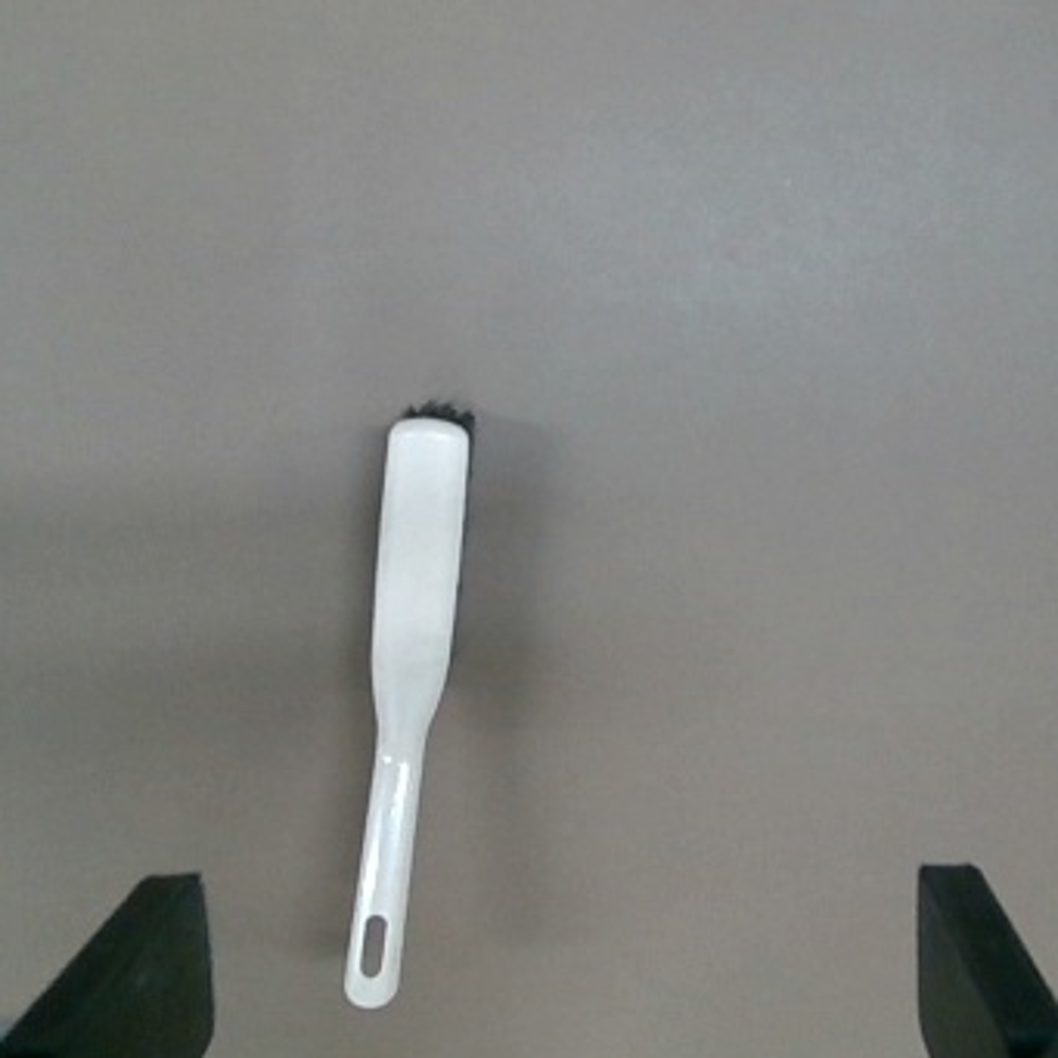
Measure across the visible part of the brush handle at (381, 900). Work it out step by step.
True size ≈ 12.2 cm
Endpoints: (368, 1007), (400, 752)
Size in pixels = √((400 − 368)² + (1007 − 752)²) = 257 px
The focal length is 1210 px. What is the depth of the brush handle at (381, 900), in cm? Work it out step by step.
Distance from the camera = focal length × true size / size in pixels = 1210 × 12.2 / 257 = 57.4 cm
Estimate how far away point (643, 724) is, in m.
0.64
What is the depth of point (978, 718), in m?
0.65
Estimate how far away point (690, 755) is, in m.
0.64
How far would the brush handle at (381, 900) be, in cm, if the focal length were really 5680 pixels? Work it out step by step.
Distance from the camera = focal length × true size / size in pixels = 5680 × 12.2 / 257 = 269.6 cm
